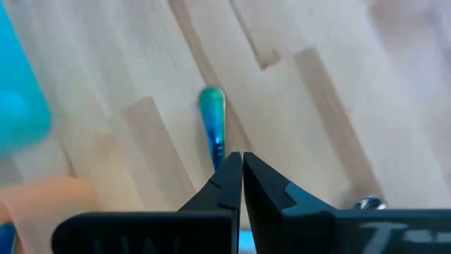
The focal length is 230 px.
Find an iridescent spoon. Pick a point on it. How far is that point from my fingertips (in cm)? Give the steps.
Where the fingertips would meet: at (246, 166), depth ≈ 10.9 cm
Iridescent spoon: at (212, 98), depth ≈ 17.6 cm
Forward = object depth - fingertip depth = 17.6 - 10.9 = 6.7 cm
Right of the fingertips ≈ -2.0 cm
Down from the fingertips ≈ -4.1 cm
Total distance = √(forward² + right² + down²) = √(6.7² + (-2.0)² + (-4.1)²) = 8.1 cm
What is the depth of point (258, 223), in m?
0.080
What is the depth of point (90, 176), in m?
0.190
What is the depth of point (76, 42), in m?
0.187
